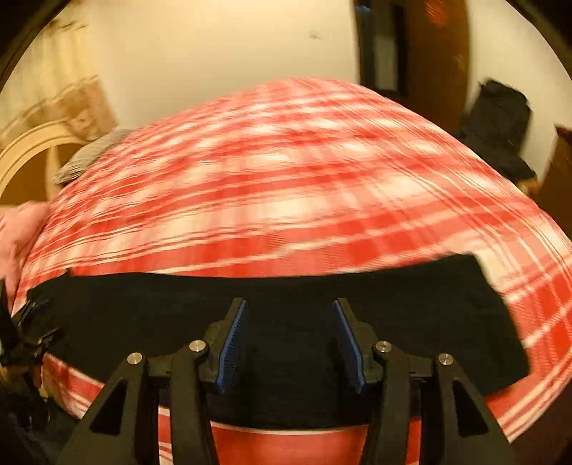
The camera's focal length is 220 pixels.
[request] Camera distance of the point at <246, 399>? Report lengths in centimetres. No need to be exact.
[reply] I'd estimate 13 cm.
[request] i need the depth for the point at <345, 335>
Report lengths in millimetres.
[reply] I'd say 91 mm.
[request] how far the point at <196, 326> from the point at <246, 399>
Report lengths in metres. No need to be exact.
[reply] The distance is about 0.08 m.
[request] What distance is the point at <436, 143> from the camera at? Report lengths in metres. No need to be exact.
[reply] 0.38 m or so.
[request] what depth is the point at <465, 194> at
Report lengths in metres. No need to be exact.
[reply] Close to 0.22 m.
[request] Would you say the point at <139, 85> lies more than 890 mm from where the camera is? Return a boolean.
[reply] true
